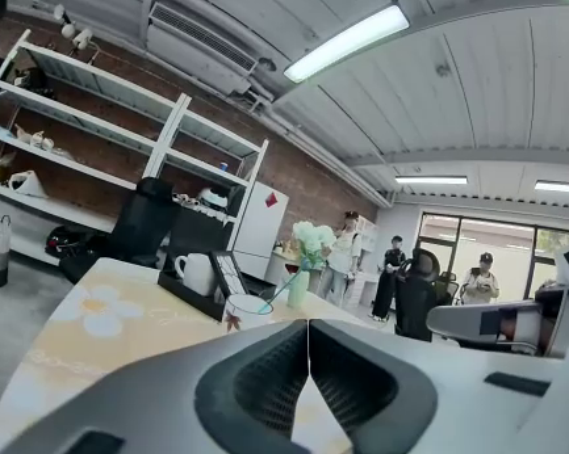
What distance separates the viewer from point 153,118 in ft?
6.412

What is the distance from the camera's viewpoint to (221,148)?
2439mm

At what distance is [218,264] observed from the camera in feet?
1.553

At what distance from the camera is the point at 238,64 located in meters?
1.754

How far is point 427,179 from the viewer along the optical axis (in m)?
2.518

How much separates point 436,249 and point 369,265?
5.292 ft

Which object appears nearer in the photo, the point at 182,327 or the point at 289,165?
the point at 182,327

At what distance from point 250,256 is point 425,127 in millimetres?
2754

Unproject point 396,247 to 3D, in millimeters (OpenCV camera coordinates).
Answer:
(1970, 370, 3175)

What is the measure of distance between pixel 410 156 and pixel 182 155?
10.130ft

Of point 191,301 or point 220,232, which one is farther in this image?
point 220,232

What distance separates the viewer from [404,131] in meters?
2.289

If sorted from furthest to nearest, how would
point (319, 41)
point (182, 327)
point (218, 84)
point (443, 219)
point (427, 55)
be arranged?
point (443, 219)
point (218, 84)
point (319, 41)
point (427, 55)
point (182, 327)

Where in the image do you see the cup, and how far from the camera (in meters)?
(242, 312), 0.279 meters

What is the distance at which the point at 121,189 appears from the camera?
6.257 ft

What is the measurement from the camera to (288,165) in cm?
313.6

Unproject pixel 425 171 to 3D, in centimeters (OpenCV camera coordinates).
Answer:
(250.6, -101.5, 297.4)

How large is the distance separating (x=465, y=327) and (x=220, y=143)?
261.0cm
